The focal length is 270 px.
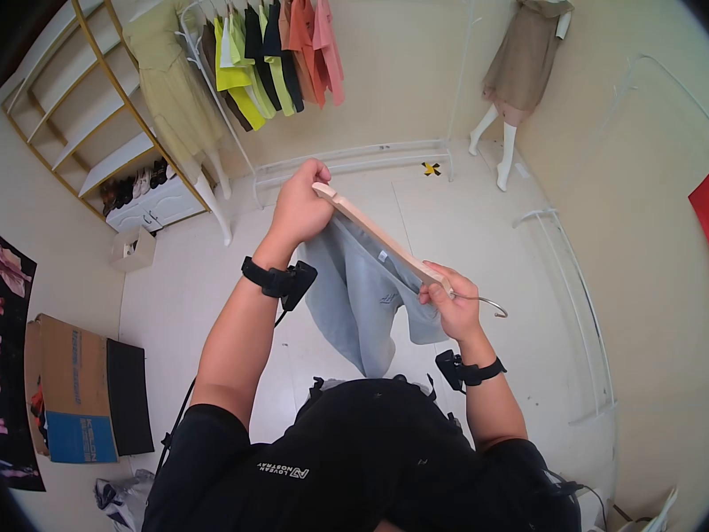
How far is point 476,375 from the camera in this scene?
0.354 m

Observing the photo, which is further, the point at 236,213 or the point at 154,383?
the point at 236,213

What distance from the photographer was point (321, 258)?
17.88 inches

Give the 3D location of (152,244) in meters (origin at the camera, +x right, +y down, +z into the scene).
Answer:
(-1.598, -0.180, 1.721)

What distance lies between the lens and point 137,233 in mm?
1643

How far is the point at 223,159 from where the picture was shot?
1.631 meters

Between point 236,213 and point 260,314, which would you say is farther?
point 236,213

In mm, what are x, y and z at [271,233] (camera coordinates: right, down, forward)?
(-104, -41, 331)

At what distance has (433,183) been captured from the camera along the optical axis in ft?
5.837

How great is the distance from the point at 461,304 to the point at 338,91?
1206 millimetres

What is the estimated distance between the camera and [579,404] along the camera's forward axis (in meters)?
1.008

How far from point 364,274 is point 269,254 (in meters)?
0.167

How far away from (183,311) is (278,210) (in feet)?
5.482

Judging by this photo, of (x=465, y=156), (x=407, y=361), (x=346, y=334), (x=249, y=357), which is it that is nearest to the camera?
(x=249, y=357)

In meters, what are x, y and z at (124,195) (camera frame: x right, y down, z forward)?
(-1.774, -0.558, 1.486)

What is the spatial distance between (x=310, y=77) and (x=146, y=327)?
1.905 meters

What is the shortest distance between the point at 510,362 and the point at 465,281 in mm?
1377

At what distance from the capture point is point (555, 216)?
4.738 feet

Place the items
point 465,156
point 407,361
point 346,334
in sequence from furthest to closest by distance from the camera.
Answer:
1. point 465,156
2. point 407,361
3. point 346,334

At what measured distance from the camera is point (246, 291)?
317 mm

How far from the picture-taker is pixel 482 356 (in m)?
0.349

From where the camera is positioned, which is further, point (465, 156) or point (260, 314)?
point (465, 156)

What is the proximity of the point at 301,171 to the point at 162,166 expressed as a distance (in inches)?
75.22
